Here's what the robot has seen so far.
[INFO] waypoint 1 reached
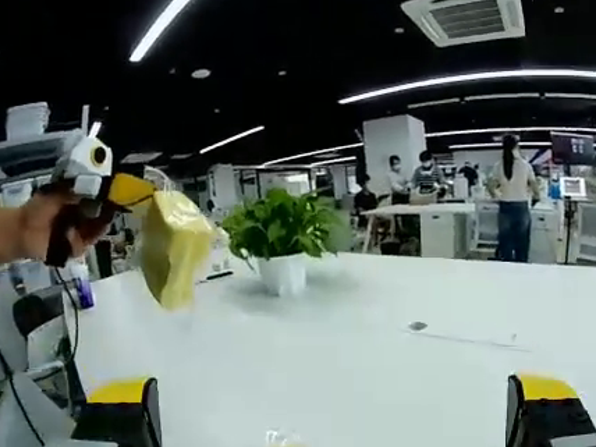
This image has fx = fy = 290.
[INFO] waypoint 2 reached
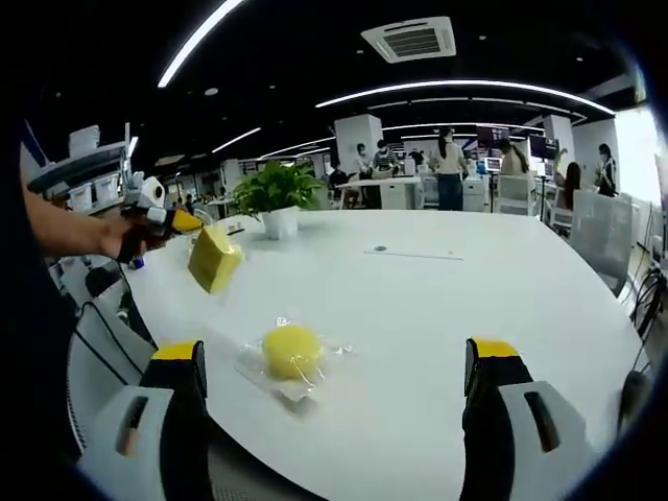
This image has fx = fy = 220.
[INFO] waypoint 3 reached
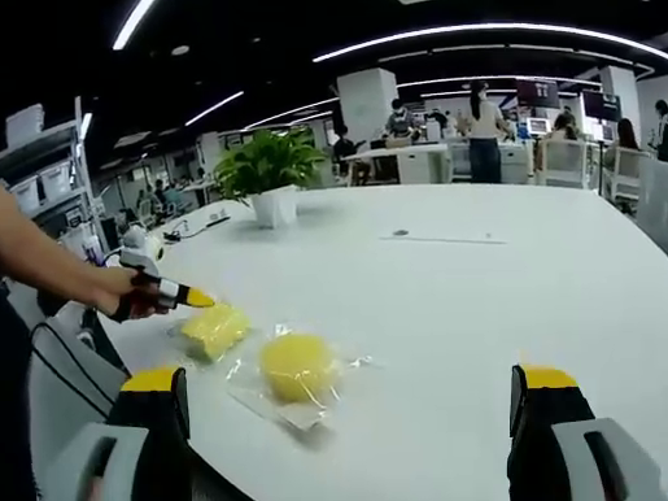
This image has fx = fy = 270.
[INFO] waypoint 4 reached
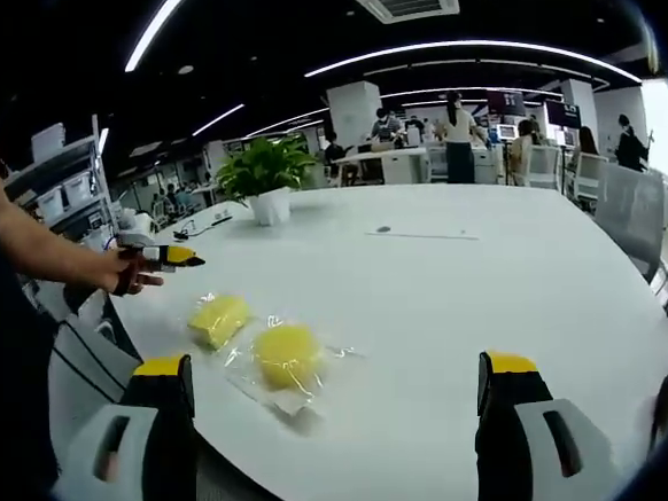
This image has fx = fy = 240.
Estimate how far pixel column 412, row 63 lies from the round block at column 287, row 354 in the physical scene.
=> 18.6 feet
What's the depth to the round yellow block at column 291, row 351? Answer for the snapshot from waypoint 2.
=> 0.8 feet
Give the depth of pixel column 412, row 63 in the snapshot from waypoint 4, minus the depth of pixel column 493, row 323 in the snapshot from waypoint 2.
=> 11.5 feet
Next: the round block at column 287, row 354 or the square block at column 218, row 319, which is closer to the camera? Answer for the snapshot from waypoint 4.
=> The round block
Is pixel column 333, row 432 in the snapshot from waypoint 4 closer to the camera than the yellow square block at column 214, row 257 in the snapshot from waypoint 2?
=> Yep
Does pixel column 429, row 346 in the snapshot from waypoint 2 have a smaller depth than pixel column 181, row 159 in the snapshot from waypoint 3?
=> Yep
